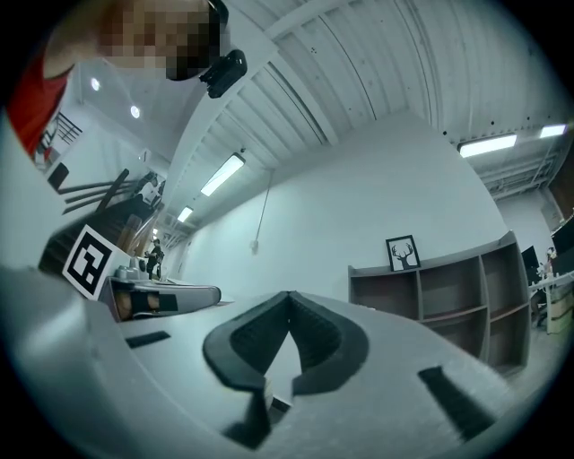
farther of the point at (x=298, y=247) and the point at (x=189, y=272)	the point at (x=189, y=272)
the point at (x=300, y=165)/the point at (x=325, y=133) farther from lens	the point at (x=300, y=165)
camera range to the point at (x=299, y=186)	1.47 m
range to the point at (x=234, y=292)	1.33 m
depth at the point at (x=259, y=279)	1.19 m
